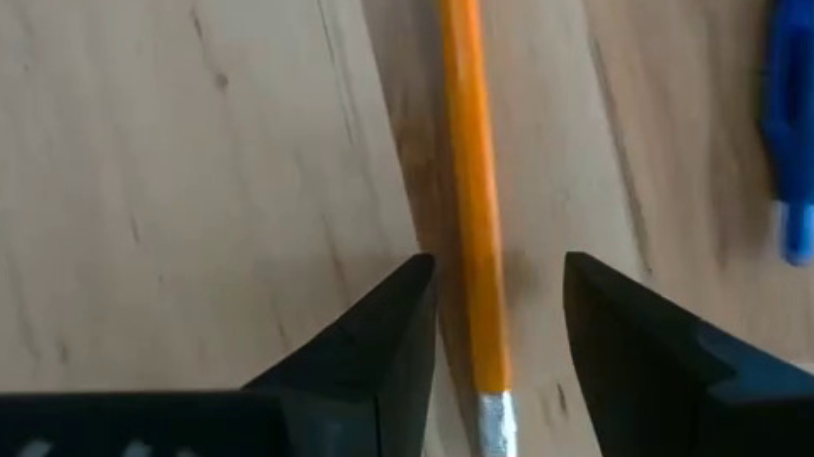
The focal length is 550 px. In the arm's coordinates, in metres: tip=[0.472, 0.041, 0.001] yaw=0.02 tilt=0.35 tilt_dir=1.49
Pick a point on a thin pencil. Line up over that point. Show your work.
Thin pencil: pixel (466, 180)
Where the gripper would land: (506, 276)
Gap right in the image ≈ -0.008 m
Gap up in the image ≈ 0.018 m
Image right, in the arm's axes = (cos(yaw), sin(yaw)) = (cos(0.02), sin(0.02)) = (1.000, 0.020)
Image up, in the arm's axes = (-sin(yaw), cos(yaw)) = (-0.020, 1.000)
Move = gap right × image right + gap up × image up = -0.008 × (1.000, 0.020) + 0.018 × (-0.020, 1.000) = (-0.008, 0.018) m
New position = tip + move = (0.472, 0.041) + (-0.008, 0.018) = (0.464, 0.059) m
Distance to move = √((-0.008)² + 0.018²) = 0.01970 m
Already lined up (within 0.02 m)? 0.01970 < 0.02, so yes
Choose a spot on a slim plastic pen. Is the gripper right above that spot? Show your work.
Slim plastic pen: pixel (799, 62)
Where the gripper would land: (506, 276)
Gap right in the image ≈ 0.059 m
Gap up in the image ≈ 0.043 m
Image right, in the arm's axes = (cos(yaw), sin(yaw)) = (cos(0.02), sin(0.02)) = (1.000, 0.020)
Image up, in the arm's axes = (-sin(yaw), cos(yaw)) = (-0.020, 1.000)
Move = gap right × image right + gap up × image up = 0.059 × (1.000, 0.020) + 0.043 × (-0.020, 1.000) = (0.058, 0.044) m
New position = tip + move = (0.472, 0.041) + (0.058, 0.044) = (0.530, 0.085) m
Distance to move = √(0.058² + 0.044²) = 0.073 m
Lined up (within 0.02 m)? 0.073 ≥ 0.02, so no
